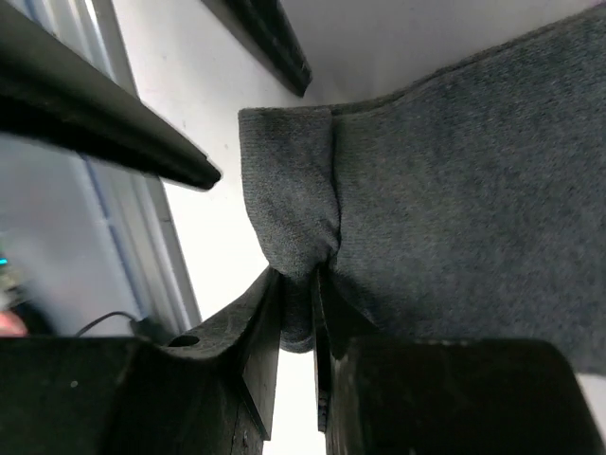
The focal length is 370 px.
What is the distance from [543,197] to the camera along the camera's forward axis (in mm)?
91

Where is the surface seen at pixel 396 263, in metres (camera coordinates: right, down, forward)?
(0.027, 0.012, 0.118)

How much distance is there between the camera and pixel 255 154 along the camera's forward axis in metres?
0.120

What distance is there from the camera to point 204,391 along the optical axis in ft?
0.166

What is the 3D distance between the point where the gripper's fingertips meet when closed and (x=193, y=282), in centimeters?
10.7

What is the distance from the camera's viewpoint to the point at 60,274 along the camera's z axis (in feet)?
1.379

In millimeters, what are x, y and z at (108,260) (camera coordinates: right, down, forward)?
(-161, 27, 295)

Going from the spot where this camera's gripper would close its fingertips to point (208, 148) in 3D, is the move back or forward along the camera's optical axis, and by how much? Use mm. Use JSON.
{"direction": "forward", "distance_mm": 20}

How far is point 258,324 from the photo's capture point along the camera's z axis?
87mm

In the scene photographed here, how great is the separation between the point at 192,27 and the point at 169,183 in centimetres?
8.5

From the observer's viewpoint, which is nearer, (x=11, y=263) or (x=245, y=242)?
(x=245, y=242)

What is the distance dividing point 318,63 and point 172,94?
0.276ft

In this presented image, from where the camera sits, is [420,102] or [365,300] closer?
[420,102]

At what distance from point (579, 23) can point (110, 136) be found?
93 millimetres

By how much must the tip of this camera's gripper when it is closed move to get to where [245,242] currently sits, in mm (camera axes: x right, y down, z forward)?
(-26, -11, 30)

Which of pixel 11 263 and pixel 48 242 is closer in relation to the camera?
pixel 48 242

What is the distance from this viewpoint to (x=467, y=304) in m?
0.111

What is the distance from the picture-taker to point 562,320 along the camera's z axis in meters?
0.098

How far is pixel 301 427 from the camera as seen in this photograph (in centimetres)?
22.0

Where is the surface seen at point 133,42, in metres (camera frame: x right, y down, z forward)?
(-0.083, -0.086, 0.172)

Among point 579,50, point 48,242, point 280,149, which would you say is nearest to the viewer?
point 579,50

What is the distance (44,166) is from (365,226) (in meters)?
0.307

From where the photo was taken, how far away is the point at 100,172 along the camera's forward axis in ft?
0.799

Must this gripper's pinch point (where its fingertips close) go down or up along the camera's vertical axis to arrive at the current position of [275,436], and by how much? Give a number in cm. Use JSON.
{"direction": "down", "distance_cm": 12.3}

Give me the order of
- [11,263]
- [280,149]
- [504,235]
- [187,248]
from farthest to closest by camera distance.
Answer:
[11,263], [187,248], [280,149], [504,235]

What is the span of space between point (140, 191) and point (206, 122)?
0.086 m
